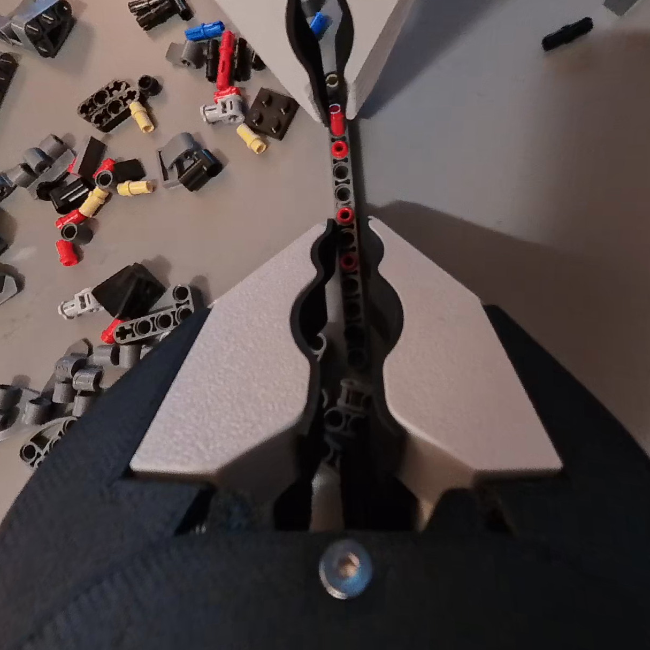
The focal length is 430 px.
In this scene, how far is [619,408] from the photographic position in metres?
0.132

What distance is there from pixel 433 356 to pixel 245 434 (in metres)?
0.037

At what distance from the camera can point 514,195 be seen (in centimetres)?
13.9

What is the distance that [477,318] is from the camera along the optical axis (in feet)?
0.296

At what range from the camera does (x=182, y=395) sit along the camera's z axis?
0.257 ft

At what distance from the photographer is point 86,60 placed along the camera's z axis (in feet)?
0.575

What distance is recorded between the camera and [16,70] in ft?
0.598

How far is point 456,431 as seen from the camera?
70 mm

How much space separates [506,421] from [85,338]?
15.5cm

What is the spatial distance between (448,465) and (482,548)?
14 mm

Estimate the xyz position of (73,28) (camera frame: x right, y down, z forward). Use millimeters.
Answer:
(-108, -129, 177)

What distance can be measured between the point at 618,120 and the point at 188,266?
0.526ft

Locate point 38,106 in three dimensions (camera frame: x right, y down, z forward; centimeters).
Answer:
(-12.0, -9.3, 17.9)

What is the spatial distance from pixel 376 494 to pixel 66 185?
0.165m

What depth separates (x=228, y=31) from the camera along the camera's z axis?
0.513 feet

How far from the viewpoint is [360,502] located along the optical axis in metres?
0.146

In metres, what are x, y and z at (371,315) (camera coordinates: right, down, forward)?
(0.013, -0.003, 0.112)
